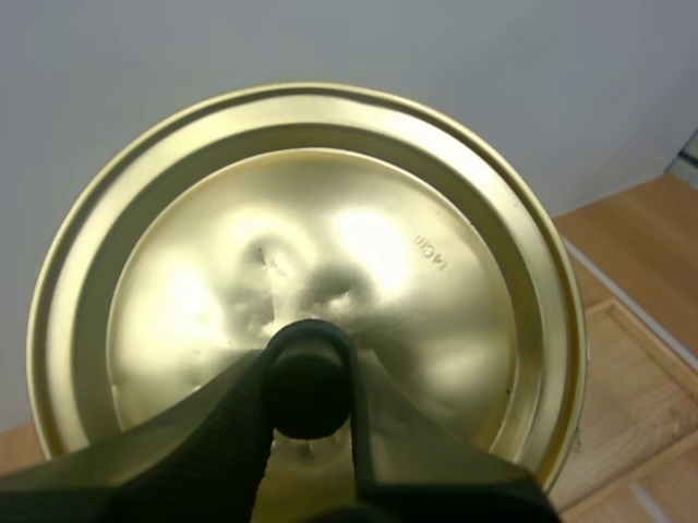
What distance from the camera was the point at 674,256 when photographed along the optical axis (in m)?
0.583

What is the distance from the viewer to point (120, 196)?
0.502ft

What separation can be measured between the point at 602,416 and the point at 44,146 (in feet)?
1.735

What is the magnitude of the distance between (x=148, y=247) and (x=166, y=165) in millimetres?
32

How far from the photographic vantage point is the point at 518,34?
0.343 meters

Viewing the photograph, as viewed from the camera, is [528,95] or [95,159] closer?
[95,159]

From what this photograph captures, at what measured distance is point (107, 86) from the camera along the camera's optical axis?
0.792 feet

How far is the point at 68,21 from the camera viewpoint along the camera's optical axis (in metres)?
0.211

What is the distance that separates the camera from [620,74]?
1.447ft

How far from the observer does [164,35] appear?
234mm

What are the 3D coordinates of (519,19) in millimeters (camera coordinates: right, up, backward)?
(128, 191, -331)

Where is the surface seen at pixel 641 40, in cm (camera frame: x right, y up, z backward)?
(28.2, 21.8, -41.6)

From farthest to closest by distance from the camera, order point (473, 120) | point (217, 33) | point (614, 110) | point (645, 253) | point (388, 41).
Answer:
1. point (645, 253)
2. point (614, 110)
3. point (473, 120)
4. point (388, 41)
5. point (217, 33)

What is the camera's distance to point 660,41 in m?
0.431

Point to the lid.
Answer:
(436, 328)

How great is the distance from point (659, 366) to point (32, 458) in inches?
26.31

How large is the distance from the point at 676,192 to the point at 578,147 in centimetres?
28.3
